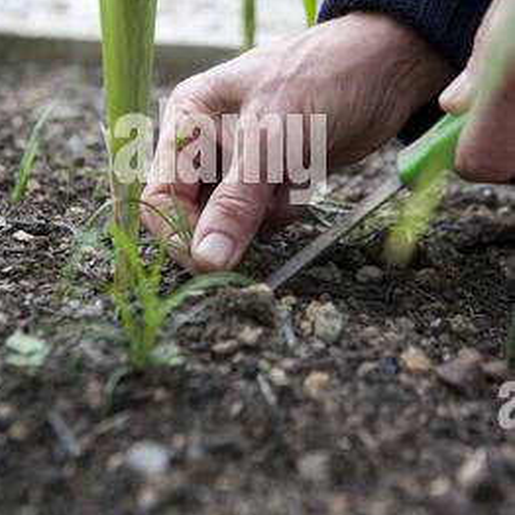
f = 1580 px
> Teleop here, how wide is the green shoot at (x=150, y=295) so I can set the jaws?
approx. 6.0 centimetres
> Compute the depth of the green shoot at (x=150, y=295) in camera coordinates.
approx. 71.1 centimetres
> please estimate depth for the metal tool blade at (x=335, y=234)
approx. 80.5 centimetres
